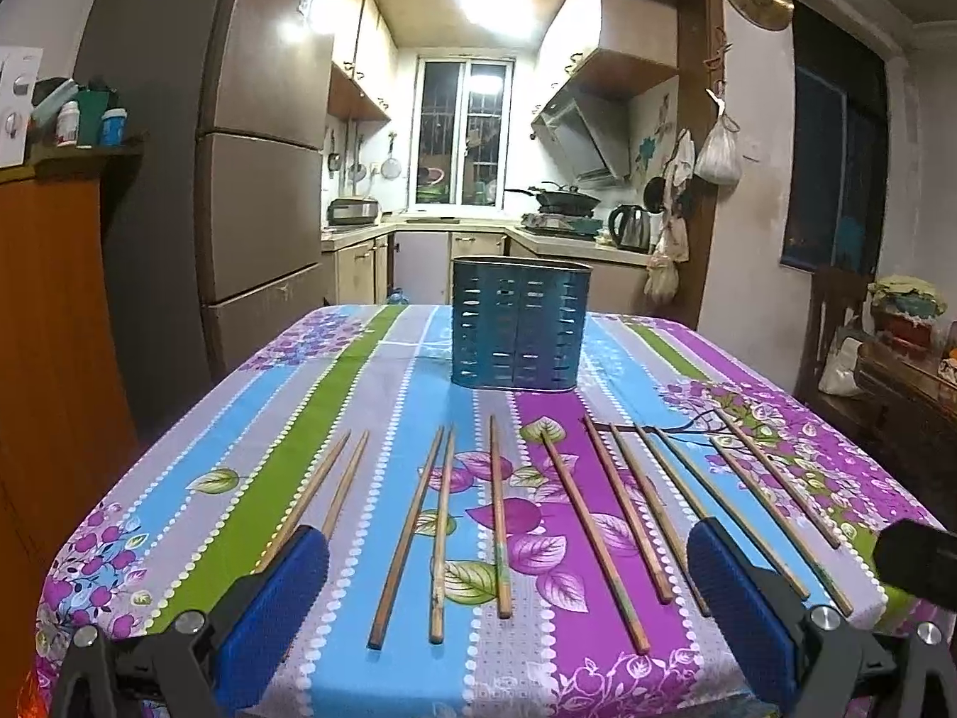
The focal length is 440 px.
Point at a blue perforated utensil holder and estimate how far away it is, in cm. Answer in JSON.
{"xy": [518, 325], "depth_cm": 46.0}
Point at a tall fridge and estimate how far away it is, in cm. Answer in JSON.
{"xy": [250, 174], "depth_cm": 70.6}
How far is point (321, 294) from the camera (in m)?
1.222
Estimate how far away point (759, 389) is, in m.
0.552
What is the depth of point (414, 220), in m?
2.973
